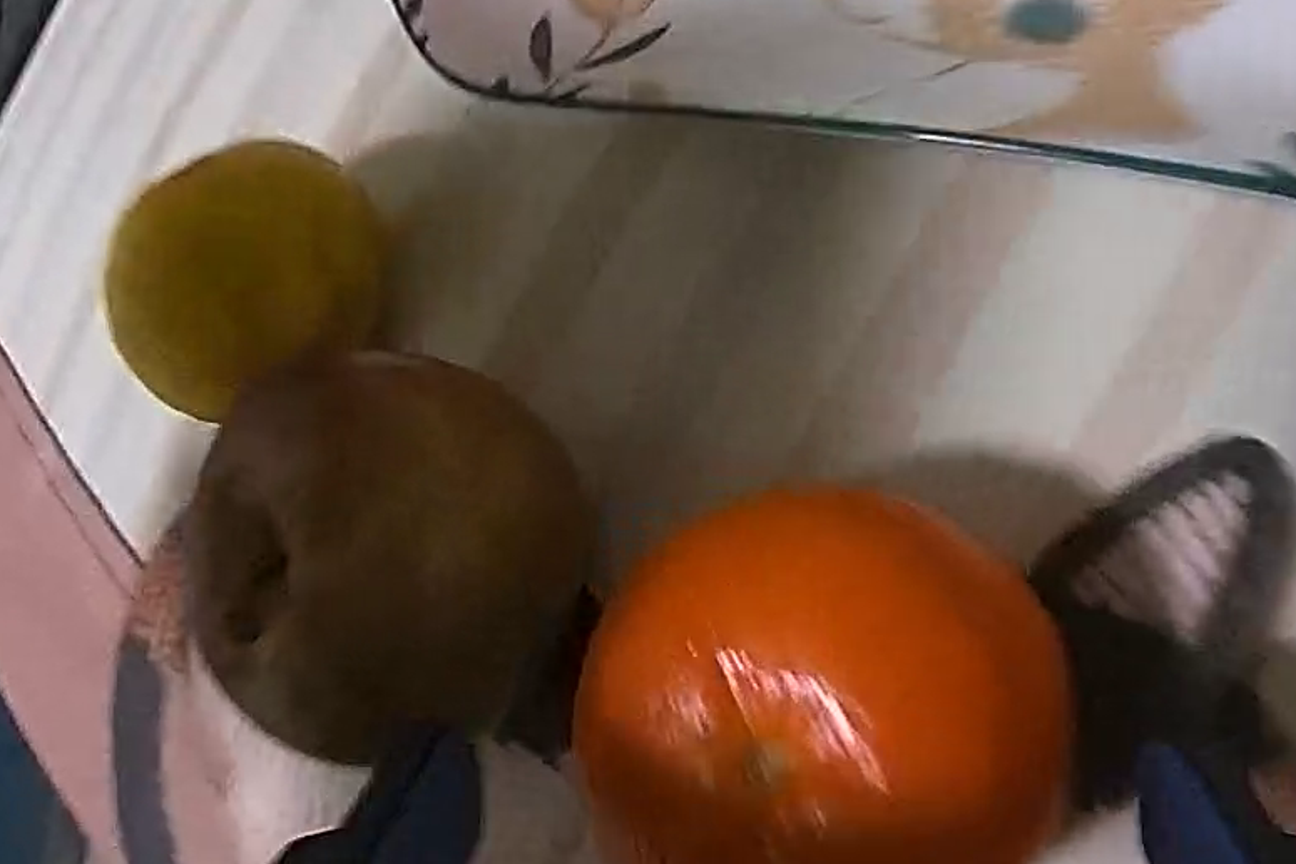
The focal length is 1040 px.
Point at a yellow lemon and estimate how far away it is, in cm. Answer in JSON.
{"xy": [250, 258], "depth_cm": 15.9}
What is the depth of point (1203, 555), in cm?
14.1
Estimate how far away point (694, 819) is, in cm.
11.1
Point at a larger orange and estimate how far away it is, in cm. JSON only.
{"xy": [826, 702], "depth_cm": 10.8}
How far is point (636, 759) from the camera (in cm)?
11.5
